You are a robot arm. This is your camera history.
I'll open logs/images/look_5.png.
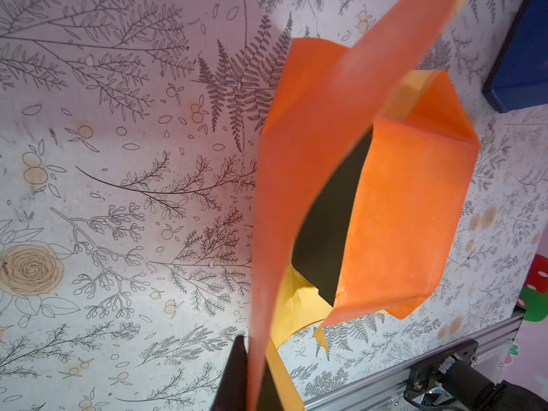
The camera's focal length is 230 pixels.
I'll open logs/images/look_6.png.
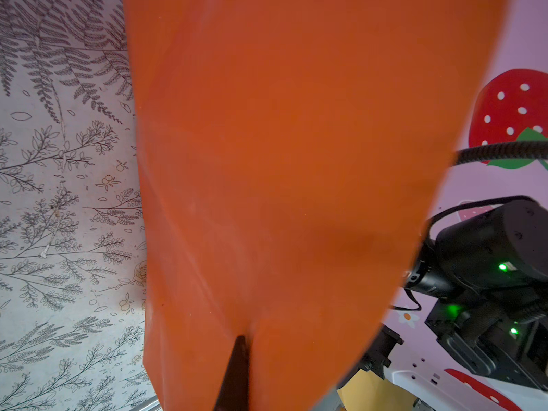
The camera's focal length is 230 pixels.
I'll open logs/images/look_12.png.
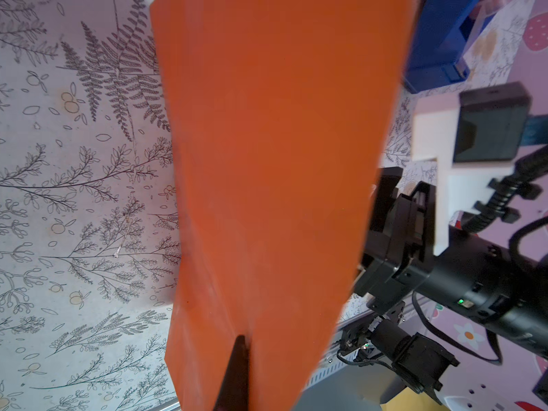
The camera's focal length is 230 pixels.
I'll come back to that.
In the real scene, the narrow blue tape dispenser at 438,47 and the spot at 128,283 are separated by 43.6 centimeters, point to point.
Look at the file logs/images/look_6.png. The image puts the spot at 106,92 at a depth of 17.7 centimeters.
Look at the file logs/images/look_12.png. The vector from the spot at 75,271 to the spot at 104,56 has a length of 17.2 centimeters.
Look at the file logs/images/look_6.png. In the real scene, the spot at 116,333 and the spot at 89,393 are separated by 7.0 centimeters, point to point.
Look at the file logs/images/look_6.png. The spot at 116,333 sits 22.9 centimeters from the camera.
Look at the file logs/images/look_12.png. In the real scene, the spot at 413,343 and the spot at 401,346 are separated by 2.5 centimeters, point to point.
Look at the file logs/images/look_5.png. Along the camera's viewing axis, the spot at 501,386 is 41.3 centimeters out.
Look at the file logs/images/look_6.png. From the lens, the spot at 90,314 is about 20.6 centimeters away.
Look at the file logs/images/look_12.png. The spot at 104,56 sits 16.6 centimeters from the camera.
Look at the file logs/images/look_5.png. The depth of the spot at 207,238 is 20.6 centimeters.
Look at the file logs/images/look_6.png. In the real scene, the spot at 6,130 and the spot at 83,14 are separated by 9.5 centimeters, point to point.
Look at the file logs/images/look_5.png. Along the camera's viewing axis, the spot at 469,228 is 41.6 centimeters out.
